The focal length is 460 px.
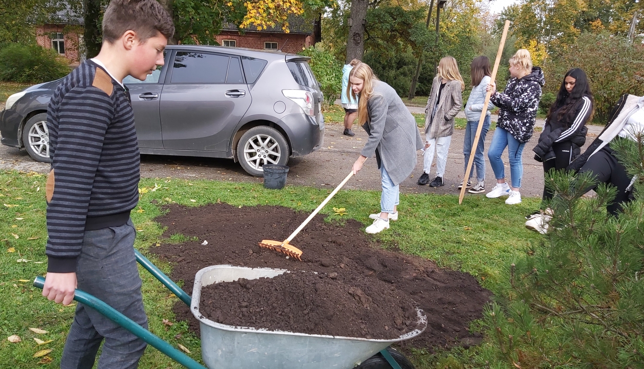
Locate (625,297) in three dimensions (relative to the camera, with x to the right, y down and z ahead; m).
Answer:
(1.00, 0.37, 1.52)

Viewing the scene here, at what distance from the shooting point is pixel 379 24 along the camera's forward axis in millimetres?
26516

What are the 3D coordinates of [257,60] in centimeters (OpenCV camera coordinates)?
(-103, -199, 738)

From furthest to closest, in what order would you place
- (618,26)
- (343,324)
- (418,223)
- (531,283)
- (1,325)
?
(618,26), (418,223), (1,325), (343,324), (531,283)

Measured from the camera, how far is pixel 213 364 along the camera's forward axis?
2.13 metres

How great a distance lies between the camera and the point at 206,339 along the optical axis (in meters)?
2.12

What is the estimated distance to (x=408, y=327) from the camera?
8.13ft

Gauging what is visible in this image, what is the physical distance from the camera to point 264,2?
17781 mm

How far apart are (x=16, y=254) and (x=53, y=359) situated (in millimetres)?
1777

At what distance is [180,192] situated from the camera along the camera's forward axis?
6.38 m

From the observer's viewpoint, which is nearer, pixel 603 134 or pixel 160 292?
pixel 160 292

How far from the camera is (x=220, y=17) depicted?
17672 millimetres

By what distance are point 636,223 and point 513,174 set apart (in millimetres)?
5319

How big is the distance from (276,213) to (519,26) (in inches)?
1701

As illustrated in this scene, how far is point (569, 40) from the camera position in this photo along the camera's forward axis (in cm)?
3819

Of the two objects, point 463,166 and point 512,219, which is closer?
point 512,219

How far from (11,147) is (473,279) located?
27.9ft

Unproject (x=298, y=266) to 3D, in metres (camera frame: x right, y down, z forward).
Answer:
(-0.21, 0.74, 4.16)

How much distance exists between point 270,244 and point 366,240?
1187 mm

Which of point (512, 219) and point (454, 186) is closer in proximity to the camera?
point (512, 219)

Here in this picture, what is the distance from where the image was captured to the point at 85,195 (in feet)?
5.94

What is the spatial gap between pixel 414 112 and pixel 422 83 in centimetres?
1652

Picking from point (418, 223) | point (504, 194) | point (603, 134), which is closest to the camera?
point (603, 134)
